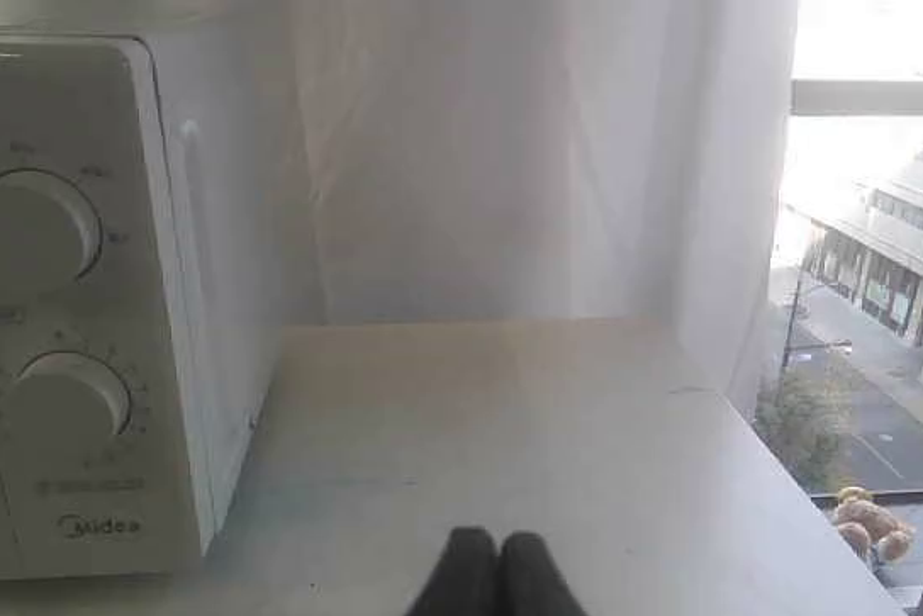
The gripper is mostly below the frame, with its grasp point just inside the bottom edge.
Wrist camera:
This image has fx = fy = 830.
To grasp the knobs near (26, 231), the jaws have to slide left.
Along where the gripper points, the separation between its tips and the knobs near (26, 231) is 22.8 centimetres.
